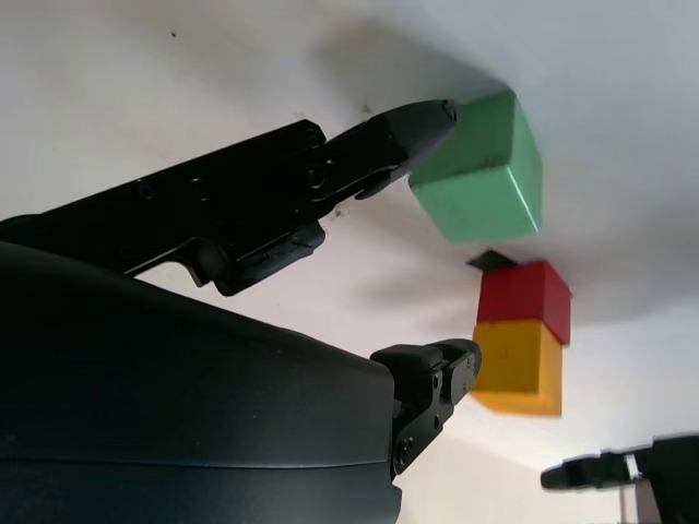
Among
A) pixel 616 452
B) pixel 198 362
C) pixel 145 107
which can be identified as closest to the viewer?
pixel 198 362

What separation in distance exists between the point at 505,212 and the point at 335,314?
0.303m

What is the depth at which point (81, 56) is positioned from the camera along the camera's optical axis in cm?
23.6

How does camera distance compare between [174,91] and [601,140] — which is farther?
[174,91]

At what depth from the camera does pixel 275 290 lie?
0.446m

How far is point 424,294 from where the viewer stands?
14.77 inches

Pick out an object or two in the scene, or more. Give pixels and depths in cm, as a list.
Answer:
- green block [481,183]: 17.2 cm

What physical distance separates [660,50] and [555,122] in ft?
0.150

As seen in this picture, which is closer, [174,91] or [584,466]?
[174,91]

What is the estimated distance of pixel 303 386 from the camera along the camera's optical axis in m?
0.074

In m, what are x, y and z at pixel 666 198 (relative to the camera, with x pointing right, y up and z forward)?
(0.158, 0.033, 0.219)

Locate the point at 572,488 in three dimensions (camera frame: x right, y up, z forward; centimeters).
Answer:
(18.3, -19.4, 36.5)

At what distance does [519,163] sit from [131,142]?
0.833 ft

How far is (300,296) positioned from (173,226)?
0.369 meters

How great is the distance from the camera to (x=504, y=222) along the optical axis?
18.9cm

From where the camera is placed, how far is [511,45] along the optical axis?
17.0cm

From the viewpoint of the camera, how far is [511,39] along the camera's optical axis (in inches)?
6.61

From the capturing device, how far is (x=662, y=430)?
1.736 feet
